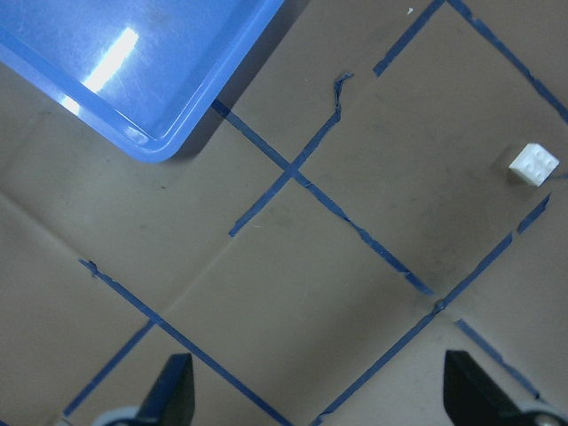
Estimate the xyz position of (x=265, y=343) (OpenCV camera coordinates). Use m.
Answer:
(-0.028, 0.161, 0.494)

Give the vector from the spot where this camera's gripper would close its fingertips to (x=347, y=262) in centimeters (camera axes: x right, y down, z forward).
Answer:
(5.6, 0.0, 31.4)

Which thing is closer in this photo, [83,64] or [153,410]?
[153,410]

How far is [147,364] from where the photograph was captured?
502 mm

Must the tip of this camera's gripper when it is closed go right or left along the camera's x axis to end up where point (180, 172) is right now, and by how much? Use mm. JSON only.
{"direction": "left", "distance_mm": 132}

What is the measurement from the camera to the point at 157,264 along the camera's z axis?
0.48 meters

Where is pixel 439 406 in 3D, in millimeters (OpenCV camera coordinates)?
(186, 243, 506)

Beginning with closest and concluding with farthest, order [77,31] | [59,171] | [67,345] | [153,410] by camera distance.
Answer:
[153,410], [77,31], [59,171], [67,345]

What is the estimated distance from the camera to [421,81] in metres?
0.43

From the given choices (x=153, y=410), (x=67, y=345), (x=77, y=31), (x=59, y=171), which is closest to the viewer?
(x=153, y=410)

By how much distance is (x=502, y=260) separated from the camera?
1.544 ft

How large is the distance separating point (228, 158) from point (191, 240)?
0.10 meters

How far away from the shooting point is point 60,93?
0.42 meters

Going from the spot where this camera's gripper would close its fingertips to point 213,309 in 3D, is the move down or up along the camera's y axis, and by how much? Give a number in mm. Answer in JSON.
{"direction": "down", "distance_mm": 58}

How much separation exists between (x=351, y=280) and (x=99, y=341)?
1.025 feet

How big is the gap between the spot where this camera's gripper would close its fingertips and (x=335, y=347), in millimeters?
353

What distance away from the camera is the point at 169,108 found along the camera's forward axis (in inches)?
17.52

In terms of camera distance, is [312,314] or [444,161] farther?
[312,314]

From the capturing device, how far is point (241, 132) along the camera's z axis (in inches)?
17.60

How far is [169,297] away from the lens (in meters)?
0.48

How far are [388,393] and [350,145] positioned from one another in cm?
30.6

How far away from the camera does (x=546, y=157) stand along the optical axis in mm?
429

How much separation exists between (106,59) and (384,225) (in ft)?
1.16

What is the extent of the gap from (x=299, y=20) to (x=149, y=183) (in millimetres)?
238

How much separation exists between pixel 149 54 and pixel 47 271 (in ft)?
0.91

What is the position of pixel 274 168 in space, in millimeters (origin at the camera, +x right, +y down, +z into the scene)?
(-16, -47, 454)

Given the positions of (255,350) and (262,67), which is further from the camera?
(255,350)
